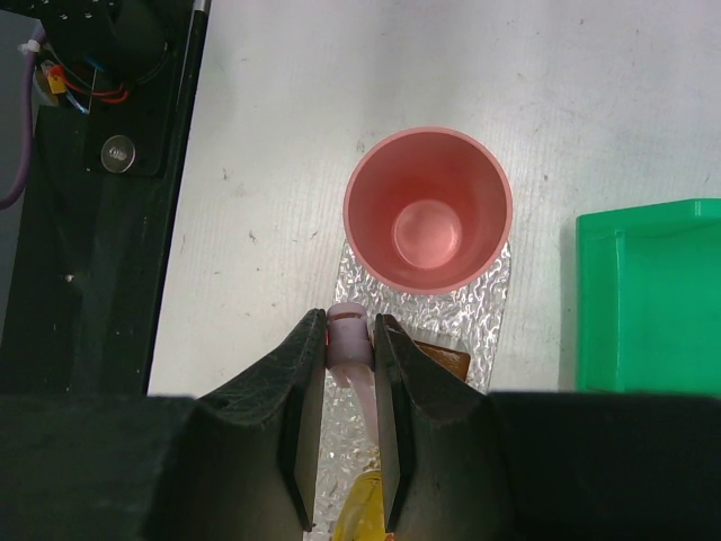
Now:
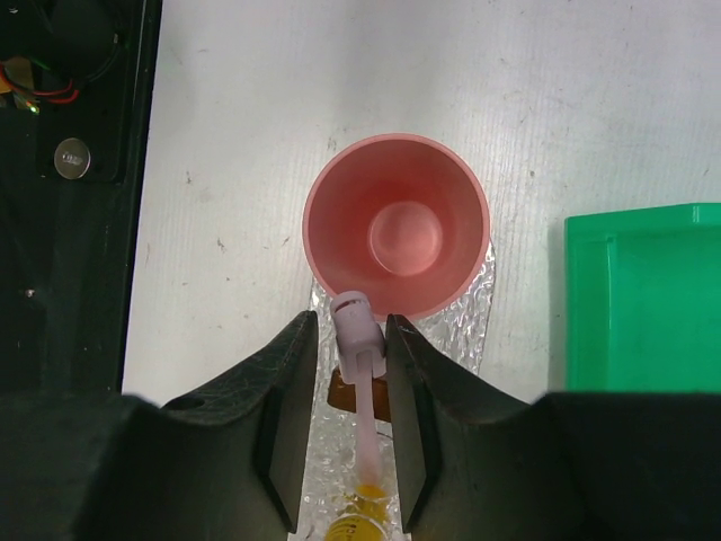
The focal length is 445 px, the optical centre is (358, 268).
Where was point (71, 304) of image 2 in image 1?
[107, 290]
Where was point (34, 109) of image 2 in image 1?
[83, 109]
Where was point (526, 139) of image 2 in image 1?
[541, 146]
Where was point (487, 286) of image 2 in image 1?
[502, 281]
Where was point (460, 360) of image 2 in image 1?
[476, 350]
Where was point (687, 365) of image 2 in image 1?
[691, 359]
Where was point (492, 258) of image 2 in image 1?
[508, 254]
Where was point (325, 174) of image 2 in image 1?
[365, 161]
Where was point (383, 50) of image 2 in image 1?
[410, 63]
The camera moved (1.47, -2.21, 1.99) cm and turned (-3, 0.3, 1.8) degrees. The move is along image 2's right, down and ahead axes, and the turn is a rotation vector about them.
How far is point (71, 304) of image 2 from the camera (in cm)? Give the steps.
Same point in image 1: (107, 290)
Lens distortion: small
Corrected for the turn = (107, 290) rotated by (3, -0.3, -1.8) degrees = (105, 275)
Parallax in x = 105 - 71 = 34 px
Pixels from centre = 105 - 358 = -253 px
Depth = (focal length * move right - pixels from centre * move ahead) / parallax = (445 * 1.47 - (-253) * 1.99) / 34 = (654.15 - (-503.47)) / 34 = 1157.62 / 34 = 34.0 cm
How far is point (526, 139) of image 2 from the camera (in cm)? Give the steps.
Same point in image 1: (541, 146)
Lens distortion: small
Corrected for the turn = (541, 146) rotated by (3, -0.3, -1.8) degrees = (537, 115)
Parallax in y = 115 - 139 = -24 px
Pixels from centre = 115 - 268 = -153 px
Depth = (focal length * move down - pixels from centre * move ahead) / parallax = (445 * (-2.21) - (-153) * 1.99) / (-24) = (-983.45 - (-304.47)) / (-24) = -678.98 / (-24) = 28.3 cm
